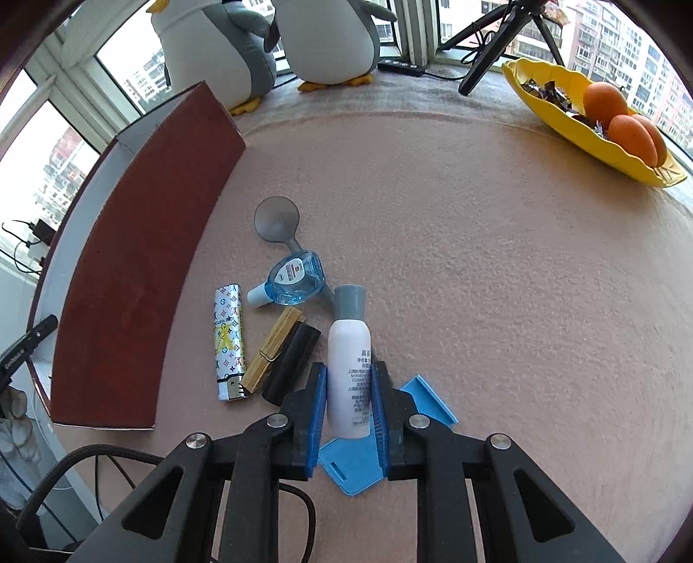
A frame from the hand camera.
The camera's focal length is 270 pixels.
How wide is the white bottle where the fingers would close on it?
The white bottle: about 0.019 m.
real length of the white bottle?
Probably 0.070 m.
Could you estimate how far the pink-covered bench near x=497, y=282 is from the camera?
It's 0.154 m away.
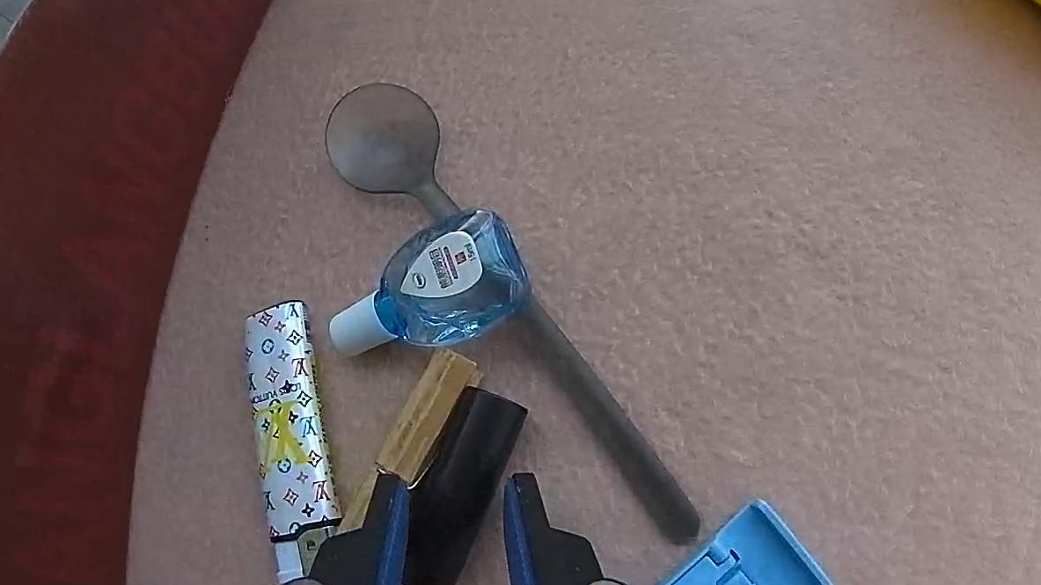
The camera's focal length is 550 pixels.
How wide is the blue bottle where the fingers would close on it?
The blue bottle: about 0.028 m.
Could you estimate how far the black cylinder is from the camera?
It's 0.128 m away.
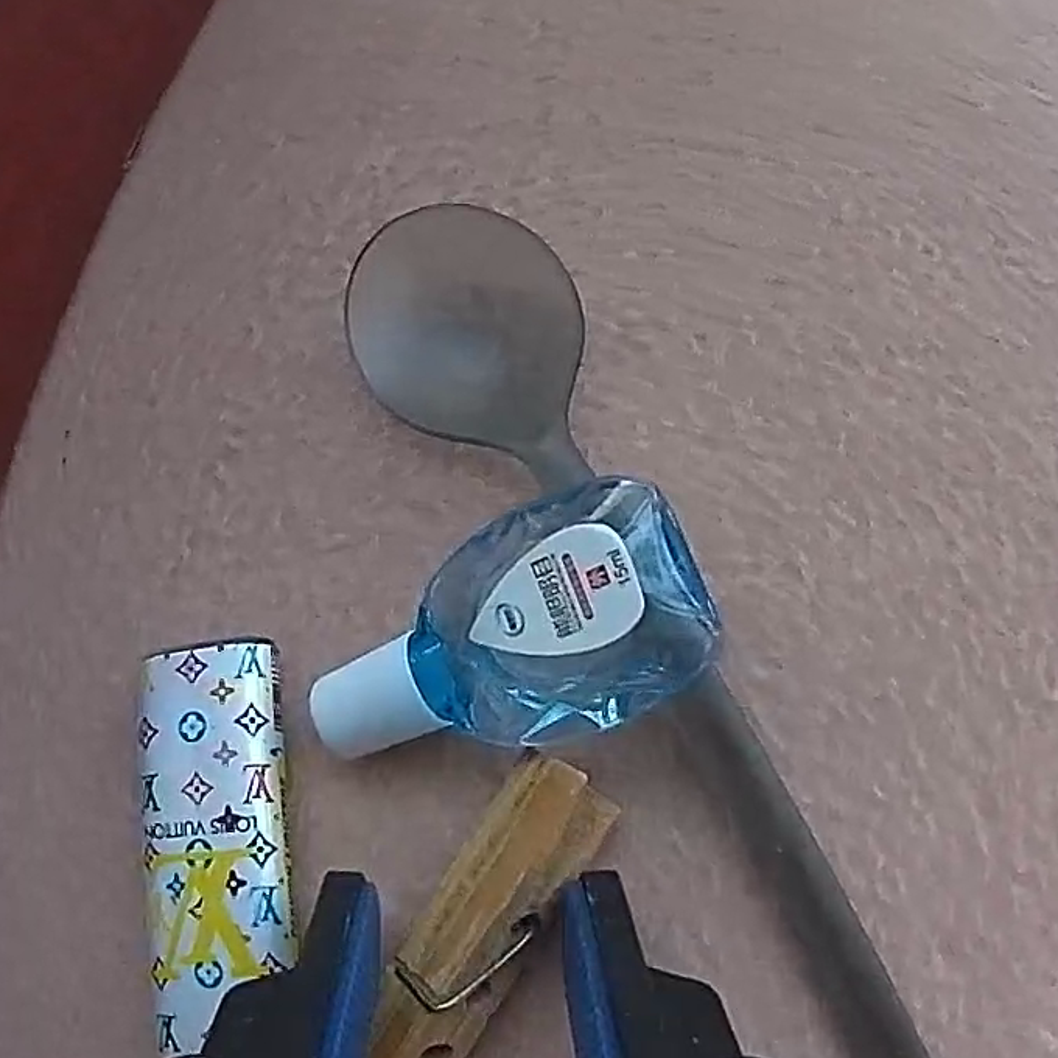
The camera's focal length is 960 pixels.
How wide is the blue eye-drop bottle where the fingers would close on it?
The blue eye-drop bottle: about 0.027 m.
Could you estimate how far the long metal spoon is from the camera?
It's 0.142 m away.
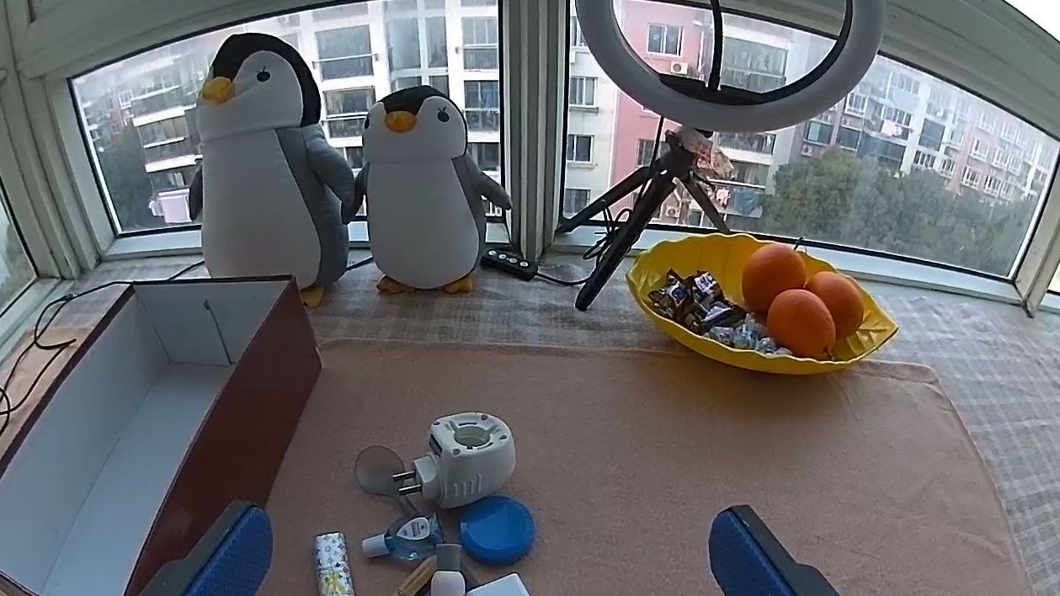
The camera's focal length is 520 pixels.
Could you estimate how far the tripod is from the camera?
It's 0.473 m away.
